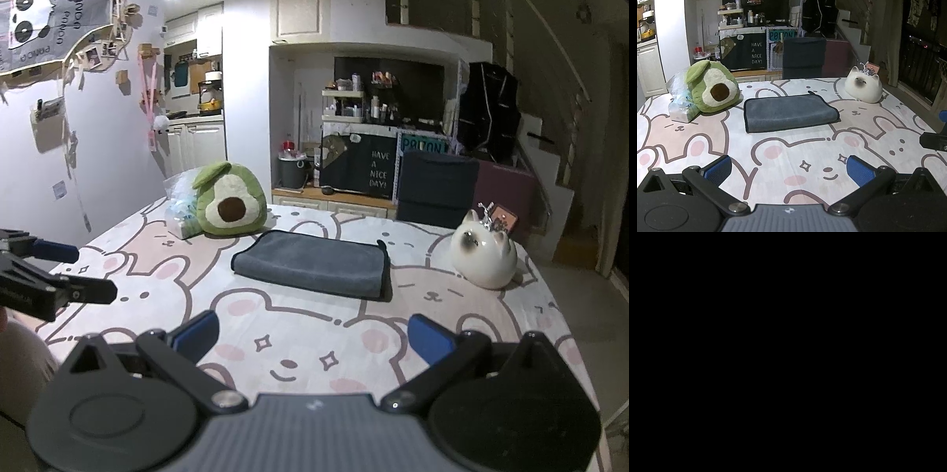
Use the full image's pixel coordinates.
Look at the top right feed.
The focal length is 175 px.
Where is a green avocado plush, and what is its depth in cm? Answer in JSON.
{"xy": [711, 90], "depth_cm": 54.2}
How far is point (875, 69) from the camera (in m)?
0.677
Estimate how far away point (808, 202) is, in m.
0.328
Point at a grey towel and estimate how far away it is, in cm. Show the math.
Location: (788, 112)
Endpoints: (743, 117), (831, 106)
Size in the image = √((831 − 743)² + (117 − 106)²) = 89 px
Real size ≈ 30.5 cm
Distance from the camera = focal length × real size / size in the image = 175 × 30.5 / 89 = 60.0 cm
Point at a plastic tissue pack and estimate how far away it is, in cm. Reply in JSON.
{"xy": [681, 102], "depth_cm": 49.5}
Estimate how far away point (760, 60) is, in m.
2.250
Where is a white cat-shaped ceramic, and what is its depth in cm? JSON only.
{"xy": [863, 87], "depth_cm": 66.5}
